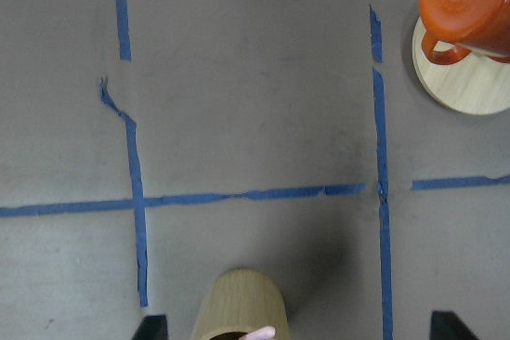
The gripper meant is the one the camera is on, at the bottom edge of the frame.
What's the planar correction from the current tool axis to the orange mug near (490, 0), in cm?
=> The gripper should go 11.9 cm to the right and 14.7 cm up.
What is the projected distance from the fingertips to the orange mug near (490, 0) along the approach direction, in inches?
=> It's 4.0 in.
